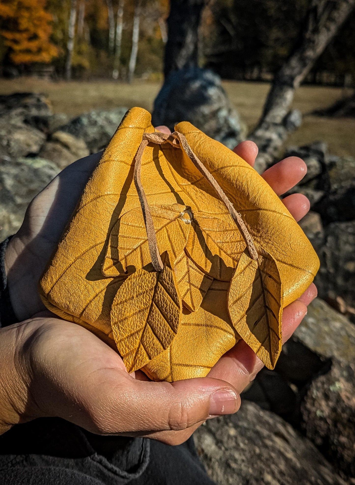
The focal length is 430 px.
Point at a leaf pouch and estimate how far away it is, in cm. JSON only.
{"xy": [177, 253], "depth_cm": 22.0}
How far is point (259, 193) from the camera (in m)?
0.229
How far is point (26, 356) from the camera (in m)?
0.194
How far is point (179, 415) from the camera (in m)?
0.184
